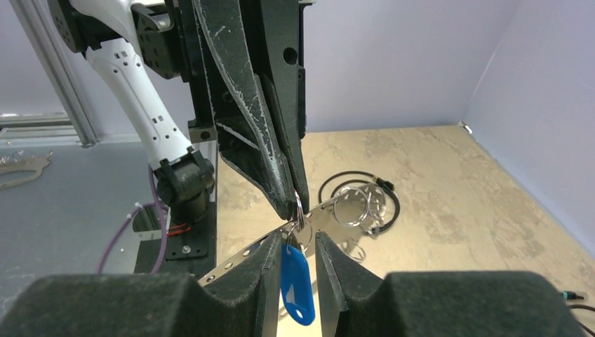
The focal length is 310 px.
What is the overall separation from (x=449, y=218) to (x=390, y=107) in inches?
14.54

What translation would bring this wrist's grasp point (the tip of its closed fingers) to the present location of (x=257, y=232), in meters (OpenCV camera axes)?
(-0.084, 0.087, 0.431)

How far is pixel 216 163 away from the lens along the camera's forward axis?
2.359ft

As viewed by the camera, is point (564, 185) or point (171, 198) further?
point (564, 185)

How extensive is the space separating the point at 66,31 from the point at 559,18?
916 millimetres

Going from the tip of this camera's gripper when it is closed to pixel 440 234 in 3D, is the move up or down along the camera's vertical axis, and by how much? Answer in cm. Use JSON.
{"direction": "down", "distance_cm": 9.6}

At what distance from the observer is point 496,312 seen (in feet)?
0.102

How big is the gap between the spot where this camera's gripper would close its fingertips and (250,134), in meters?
0.055

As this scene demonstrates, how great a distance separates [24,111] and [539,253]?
120.8 cm

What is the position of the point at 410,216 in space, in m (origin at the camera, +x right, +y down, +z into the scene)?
(0.224, 0.091, 0.632)

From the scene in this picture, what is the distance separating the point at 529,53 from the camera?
0.716 meters

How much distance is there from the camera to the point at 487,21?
29.48 inches

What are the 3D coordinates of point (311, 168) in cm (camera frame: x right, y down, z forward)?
(1.9, -0.9, 72.5)

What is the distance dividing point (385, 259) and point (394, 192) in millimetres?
180

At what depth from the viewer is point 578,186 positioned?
63.0 centimetres

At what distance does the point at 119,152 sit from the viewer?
71.5 centimetres

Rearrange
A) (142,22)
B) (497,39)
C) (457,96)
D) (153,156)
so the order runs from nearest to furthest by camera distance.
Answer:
(142,22) < (153,156) < (497,39) < (457,96)

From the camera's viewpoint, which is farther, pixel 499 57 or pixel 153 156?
pixel 499 57

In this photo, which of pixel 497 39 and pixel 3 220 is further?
pixel 497 39

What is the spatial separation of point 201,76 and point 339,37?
0.600 m

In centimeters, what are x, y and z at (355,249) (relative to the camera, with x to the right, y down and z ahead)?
(9.6, 14.2, 56.3)

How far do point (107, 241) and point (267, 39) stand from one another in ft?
1.764

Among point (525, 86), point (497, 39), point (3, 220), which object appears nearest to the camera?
point (3, 220)

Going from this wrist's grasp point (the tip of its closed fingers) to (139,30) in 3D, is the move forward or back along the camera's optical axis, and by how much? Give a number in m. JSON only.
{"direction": "forward", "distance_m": 0.142}

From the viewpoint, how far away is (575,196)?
635 millimetres

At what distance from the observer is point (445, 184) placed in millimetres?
716

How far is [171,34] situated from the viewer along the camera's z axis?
26.1cm
